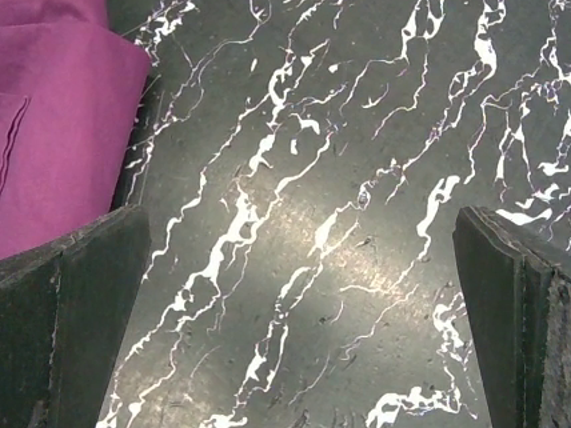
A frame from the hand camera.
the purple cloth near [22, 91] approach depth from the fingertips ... 15 centimetres.
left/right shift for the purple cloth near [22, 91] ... Left 17 centimetres.
